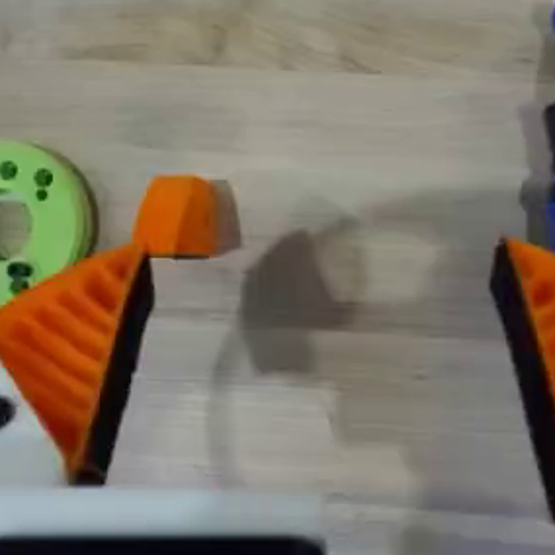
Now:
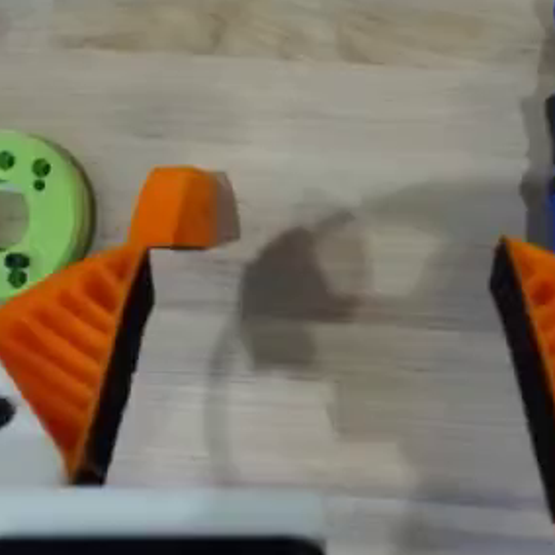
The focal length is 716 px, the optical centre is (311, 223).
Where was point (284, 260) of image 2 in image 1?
[284, 266]
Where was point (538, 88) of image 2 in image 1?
[536, 97]
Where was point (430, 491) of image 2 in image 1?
[433, 497]
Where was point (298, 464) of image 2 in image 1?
[299, 472]
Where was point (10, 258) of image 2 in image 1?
[13, 267]
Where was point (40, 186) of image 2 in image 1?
[42, 196]
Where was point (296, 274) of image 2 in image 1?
[296, 279]
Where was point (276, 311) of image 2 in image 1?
[278, 320]
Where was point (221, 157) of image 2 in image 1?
[223, 166]
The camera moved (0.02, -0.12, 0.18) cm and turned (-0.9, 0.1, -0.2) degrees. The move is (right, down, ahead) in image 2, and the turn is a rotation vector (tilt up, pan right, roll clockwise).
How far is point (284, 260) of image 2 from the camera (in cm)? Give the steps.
Match in image 1: (284, 266)
Lens distortion: small
Without the rotation = (284, 266) rotated by (0.9, -0.1, 0.2) degrees = (283, 255)
Parallax in y = 255 − 260 = -5 px, too small to triangulate
Depth by eye ≈ 37.8 cm
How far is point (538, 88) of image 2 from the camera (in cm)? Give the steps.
Match in image 1: (536, 97)
Lens distortion: small
Without the rotation = (536, 97) rotated by (0.9, -0.1, 0.2) degrees = (536, 86)
Parallax in x = 536 − 538 = -2 px, too small to triangulate
Depth by eye ≈ 37.6 cm
